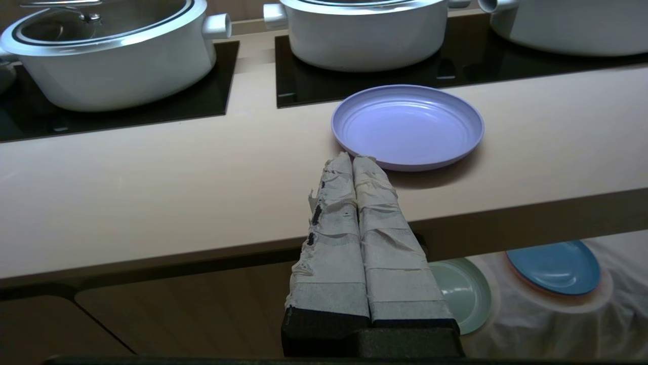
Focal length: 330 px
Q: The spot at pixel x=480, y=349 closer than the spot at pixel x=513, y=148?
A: no
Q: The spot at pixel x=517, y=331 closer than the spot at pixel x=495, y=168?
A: no
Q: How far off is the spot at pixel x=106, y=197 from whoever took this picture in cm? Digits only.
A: 41.3
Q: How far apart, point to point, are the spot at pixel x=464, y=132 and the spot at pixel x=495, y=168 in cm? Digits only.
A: 6.5
